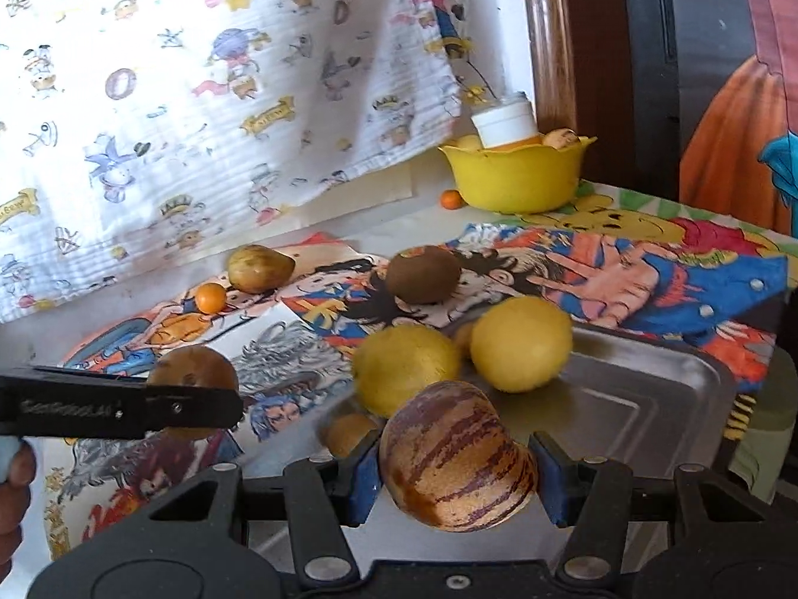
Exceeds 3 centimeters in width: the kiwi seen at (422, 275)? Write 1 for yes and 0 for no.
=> 1
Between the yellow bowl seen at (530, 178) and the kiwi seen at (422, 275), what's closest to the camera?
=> The kiwi, I think.
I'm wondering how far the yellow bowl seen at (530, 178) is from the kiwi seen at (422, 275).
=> Best guess: 25.6 centimeters.
